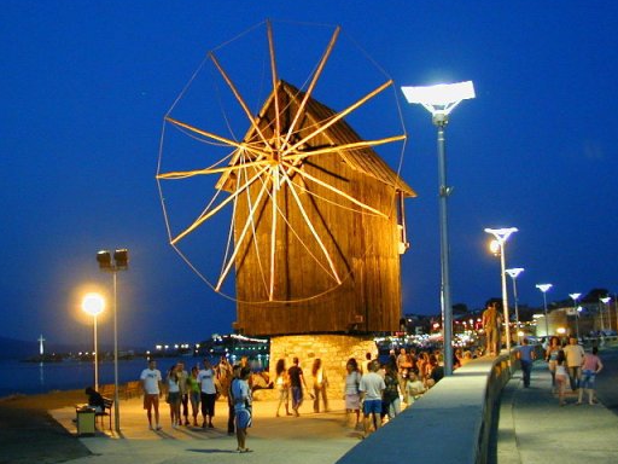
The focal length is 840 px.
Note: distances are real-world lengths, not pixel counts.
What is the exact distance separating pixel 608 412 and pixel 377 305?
14.1m

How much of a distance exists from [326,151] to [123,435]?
14261 mm

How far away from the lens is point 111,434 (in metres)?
20.9

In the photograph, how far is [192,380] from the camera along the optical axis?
23.1 m

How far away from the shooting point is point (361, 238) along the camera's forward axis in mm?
32778

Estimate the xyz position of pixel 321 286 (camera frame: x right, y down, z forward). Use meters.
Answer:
(0.48, 2.10, 32.20)

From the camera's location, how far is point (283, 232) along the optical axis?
33.0 metres

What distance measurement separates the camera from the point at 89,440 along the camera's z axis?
18902mm

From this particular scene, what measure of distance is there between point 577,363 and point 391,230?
13317 mm

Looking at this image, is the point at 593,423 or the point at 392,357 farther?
the point at 392,357

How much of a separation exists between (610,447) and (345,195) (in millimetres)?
17632

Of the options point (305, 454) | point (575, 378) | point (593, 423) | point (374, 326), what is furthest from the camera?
point (374, 326)

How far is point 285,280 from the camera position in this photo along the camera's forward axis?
108 feet

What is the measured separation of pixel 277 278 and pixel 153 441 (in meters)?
14.7

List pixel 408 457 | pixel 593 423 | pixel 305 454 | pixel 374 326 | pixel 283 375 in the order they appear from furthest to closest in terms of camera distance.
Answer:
1. pixel 374 326
2. pixel 283 375
3. pixel 593 423
4. pixel 305 454
5. pixel 408 457

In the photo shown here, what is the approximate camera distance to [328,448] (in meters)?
16.1

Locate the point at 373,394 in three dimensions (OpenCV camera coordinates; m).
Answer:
(1.33, 3.36, 17.40)

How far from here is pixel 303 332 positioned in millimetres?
32493

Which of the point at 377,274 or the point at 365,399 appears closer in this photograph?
the point at 365,399

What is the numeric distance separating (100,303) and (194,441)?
7742 millimetres

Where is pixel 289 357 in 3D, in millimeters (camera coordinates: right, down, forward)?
(-791, 4953, 33289)

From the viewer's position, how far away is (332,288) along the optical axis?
105ft

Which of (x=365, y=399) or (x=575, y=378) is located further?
(x=575, y=378)
